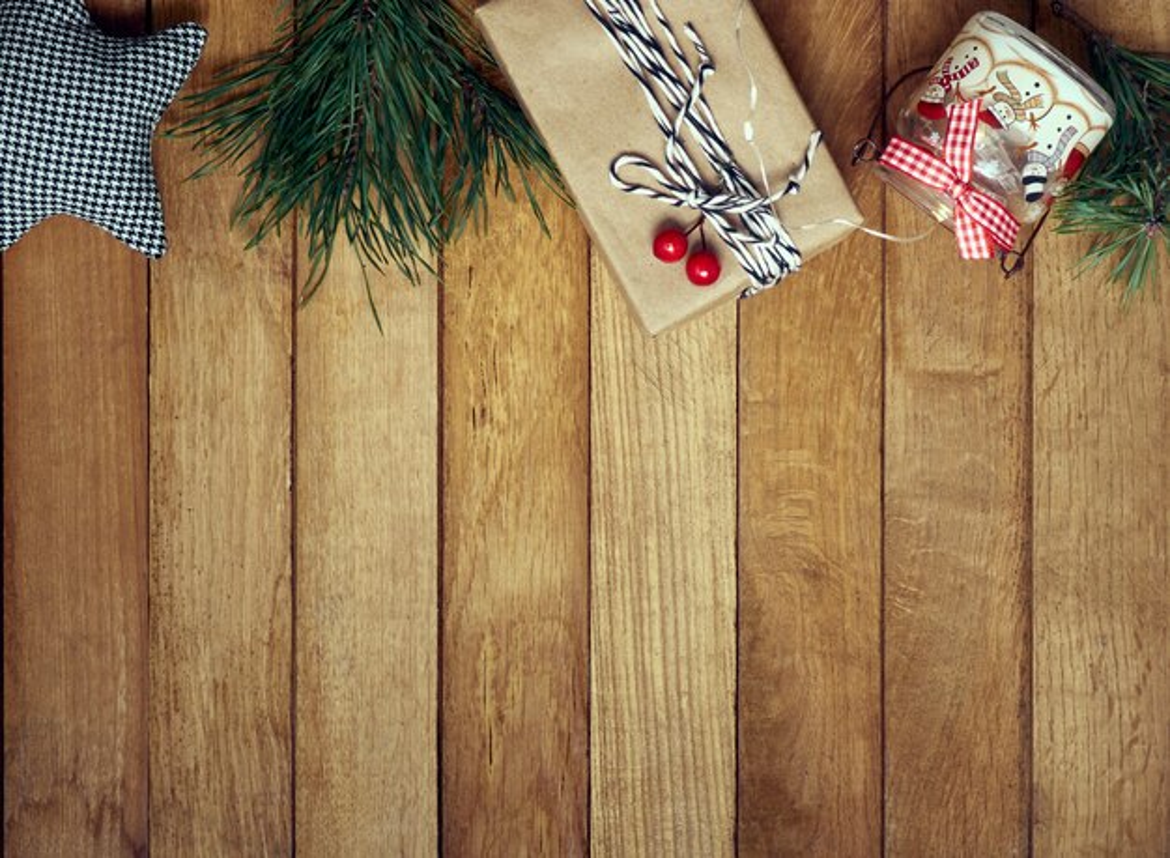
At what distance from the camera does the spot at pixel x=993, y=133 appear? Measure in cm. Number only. 77.3
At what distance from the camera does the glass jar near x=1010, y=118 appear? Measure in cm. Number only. 76.8
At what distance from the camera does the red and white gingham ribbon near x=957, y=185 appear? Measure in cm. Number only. 77.8
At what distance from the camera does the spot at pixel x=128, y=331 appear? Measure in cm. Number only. 85.3
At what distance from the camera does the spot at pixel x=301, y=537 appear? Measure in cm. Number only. 85.7
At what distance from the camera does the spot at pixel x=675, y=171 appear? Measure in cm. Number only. 78.1
